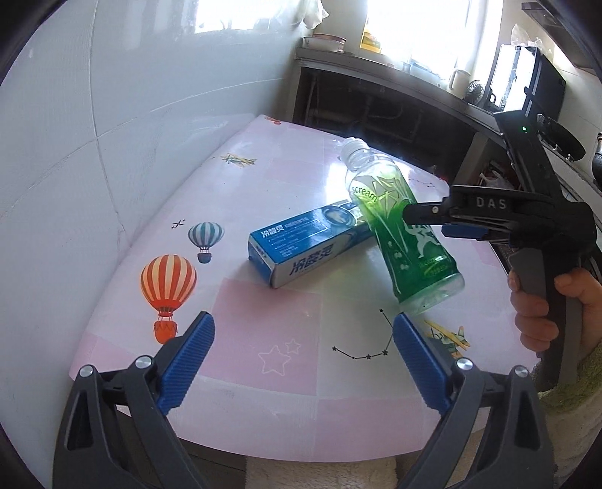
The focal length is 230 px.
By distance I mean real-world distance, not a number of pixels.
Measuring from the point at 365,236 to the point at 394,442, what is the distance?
0.231 metres

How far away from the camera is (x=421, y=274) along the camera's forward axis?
178mm

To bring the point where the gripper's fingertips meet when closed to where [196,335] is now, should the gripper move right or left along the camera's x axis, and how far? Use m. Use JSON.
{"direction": "left", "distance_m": 0.046}

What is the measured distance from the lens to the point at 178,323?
172mm

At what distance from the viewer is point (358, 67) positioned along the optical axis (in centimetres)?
83.1

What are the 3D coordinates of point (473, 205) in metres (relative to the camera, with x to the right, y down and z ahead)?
(0.114, -0.032, 0.119)

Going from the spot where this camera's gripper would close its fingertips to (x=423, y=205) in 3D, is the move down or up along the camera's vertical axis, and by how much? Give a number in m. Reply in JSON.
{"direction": "up", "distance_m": 0.073}

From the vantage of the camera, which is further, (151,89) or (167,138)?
(167,138)

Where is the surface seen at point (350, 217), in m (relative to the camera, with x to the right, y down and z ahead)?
(0.057, -0.042, 0.259)

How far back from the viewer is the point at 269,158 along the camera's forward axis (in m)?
0.409

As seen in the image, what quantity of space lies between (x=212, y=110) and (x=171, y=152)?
6.04 inches

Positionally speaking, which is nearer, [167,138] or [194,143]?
[167,138]

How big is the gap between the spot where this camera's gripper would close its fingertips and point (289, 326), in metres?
0.069

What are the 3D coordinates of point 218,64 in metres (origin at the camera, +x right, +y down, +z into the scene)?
(-0.165, -0.376, 0.321)

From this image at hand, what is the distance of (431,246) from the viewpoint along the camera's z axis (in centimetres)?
18.5

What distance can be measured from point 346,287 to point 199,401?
0.570ft

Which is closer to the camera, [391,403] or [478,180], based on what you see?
[391,403]

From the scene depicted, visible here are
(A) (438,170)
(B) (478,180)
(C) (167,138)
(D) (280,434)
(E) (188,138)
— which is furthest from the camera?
(A) (438,170)

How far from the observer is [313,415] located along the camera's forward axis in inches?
5.57

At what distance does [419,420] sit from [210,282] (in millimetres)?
230

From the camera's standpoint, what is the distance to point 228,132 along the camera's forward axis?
50.0cm

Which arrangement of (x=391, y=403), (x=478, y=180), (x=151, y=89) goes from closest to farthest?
(x=391, y=403), (x=151, y=89), (x=478, y=180)

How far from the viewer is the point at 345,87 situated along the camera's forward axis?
1229 mm

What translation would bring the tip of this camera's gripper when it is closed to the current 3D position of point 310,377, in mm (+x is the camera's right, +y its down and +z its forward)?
(8, 62, 33)

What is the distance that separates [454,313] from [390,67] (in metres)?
1.161

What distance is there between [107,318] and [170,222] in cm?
13.9

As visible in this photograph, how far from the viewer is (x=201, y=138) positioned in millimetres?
386
